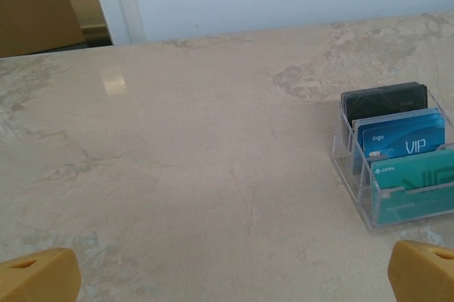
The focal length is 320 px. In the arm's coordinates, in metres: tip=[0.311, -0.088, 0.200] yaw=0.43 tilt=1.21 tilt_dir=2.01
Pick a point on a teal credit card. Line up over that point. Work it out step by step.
Teal credit card: pixel (412, 173)
Going straight down, the gripper lands: below the image
Error right in the image ≈ 0.165 m
Error up in the image ≈ 0.140 m
Image right, in the arm's axes = (cos(yaw), sin(yaw)) = (cos(0.43), sin(0.43)) = (0.909, 0.417)
Image up, in the arm's axes = (-sin(yaw), cos(yaw)) = (-0.417, 0.909)
Move = error right * image right + error up * image up = 0.165 * (0.909, 0.417) + 0.140 * (-0.417, 0.909) = (0.092, 0.196) m
New position = tip + move = (0.311, -0.088) + (0.092, 0.196) = (0.403, 0.108) m
Length of the move = sqrt(0.092^2 + 0.196^2) = 0.217 m
Already lined up (within 0.02 m)? 0.217 >= 0.02, so no
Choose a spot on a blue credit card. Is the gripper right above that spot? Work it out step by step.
Blue credit card: pixel (389, 140)
Going straight down, the gripper lands: below the image
Error right in the image ≈ 0.149 m
Error up in the image ≈ 0.169 m
Image right, in the arm's axes = (cos(yaw), sin(yaw)) = (cos(0.43), sin(0.43)) = (0.909, 0.417)
Image up, in the arm's axes = (-sin(yaw), cos(yaw)) = (-0.417, 0.909)
Move = error right * image right + error up * image up = 0.149 * (0.909, 0.417) + 0.169 * (-0.417, 0.909) = (0.065, 0.216) m
New position = tip + move = (0.311, -0.088) + (0.065, 0.216) = (0.376, 0.128) m
Length of the move = sqrt(0.065^2 + 0.216^2) = 0.226 m
Lined up (within 0.02 m)? 0.226 >= 0.02, so no
